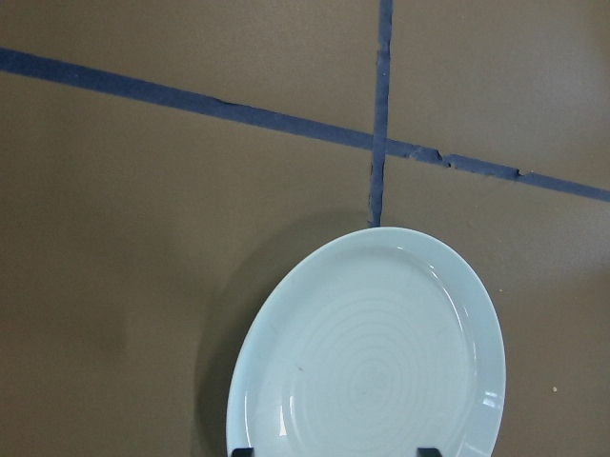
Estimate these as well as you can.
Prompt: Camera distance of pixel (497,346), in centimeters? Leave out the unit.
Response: 29.1

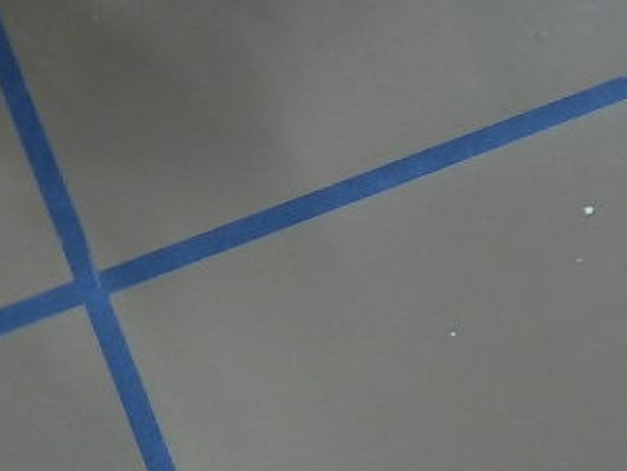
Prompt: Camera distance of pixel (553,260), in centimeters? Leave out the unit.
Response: 35.3

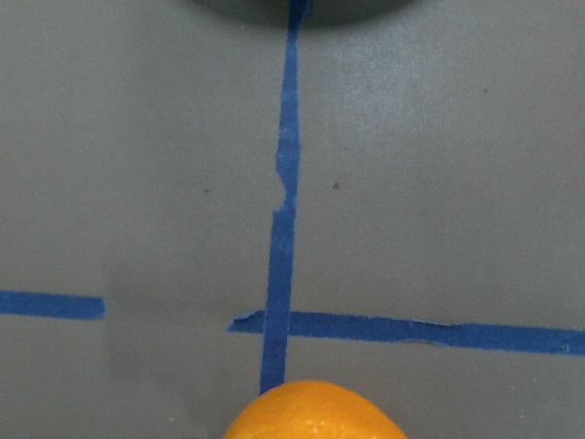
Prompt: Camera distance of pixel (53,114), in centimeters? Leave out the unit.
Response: 18.7

